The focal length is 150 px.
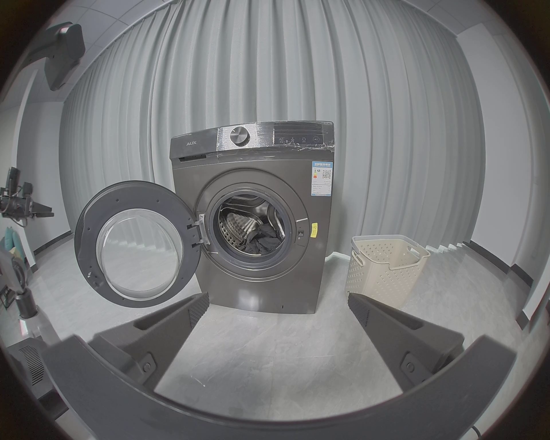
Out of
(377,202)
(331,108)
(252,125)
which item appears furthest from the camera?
(377,202)

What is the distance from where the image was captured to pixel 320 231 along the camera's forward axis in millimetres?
510

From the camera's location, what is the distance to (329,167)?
1.438ft

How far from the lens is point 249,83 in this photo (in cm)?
77.9

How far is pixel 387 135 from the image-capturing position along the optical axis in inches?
31.90

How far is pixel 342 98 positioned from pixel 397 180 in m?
0.719

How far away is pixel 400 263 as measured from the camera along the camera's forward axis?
708 millimetres

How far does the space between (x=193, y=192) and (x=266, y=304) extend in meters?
0.595

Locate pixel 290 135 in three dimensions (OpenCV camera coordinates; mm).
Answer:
(48, -254, 415)

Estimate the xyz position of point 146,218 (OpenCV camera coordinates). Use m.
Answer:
(-0.405, -0.003, 0.380)

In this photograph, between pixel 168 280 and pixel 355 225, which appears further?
pixel 355 225

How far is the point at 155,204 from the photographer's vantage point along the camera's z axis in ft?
1.299

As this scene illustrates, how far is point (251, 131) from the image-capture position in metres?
0.424

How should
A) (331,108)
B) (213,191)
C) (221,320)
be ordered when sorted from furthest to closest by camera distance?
(331,108) → (221,320) → (213,191)

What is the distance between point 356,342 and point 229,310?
0.642 meters

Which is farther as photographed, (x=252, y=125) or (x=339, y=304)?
(x=339, y=304)

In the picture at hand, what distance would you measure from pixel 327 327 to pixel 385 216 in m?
0.929

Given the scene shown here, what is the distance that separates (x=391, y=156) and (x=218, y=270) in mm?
1319

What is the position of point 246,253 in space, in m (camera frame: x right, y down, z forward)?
(-0.131, 0.154, 0.662)

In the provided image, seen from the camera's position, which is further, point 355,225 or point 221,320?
point 355,225

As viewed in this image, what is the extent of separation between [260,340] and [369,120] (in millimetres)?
1416

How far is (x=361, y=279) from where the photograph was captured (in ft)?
1.980

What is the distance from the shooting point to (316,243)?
0.527 meters
